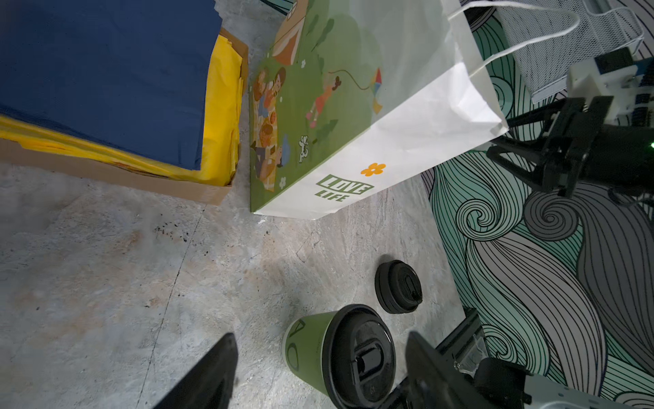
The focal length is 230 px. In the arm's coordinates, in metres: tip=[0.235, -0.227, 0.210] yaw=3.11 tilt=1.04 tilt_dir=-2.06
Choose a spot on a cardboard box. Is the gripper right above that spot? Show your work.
Cardboard box: pixel (76, 166)
Where the gripper would land: (203, 330)
Offset right in the image ~ -0.130 m
Offset up in the image ~ 0.122 m
Image right, in the arm's axes = (cos(yaw), sin(yaw)) = (cos(3.11), sin(3.11)) = (-1.000, 0.032)
Image up, in the arm's axes = (-sin(yaw), cos(yaw)) = (-0.032, -1.000)
Move = offset right * image right + offset up * image up = -0.130 * (-1.000, 0.032) + 0.122 * (-0.032, -1.000) = (0.126, -0.126) m
Goal = tip + move = (0.235, -0.227) + (0.126, -0.126) = (0.361, -0.353) m
Length of the move = sqrt(0.126**2 + (-0.126)**2) = 0.178 m
Lined up (within 0.02 m)? 0.178 >= 0.02, so no
